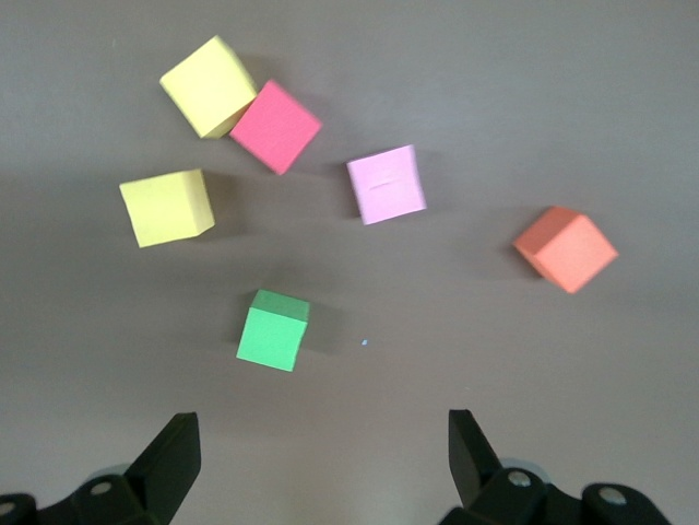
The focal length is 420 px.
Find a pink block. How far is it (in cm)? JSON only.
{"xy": [275, 128], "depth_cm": 38.8}
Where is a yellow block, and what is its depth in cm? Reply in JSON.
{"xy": [168, 207], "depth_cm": 40.2}
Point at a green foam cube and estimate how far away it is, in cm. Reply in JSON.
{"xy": [277, 317], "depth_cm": 43.5}
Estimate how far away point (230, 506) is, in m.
0.57
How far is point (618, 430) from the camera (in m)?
0.56
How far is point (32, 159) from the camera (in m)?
0.44
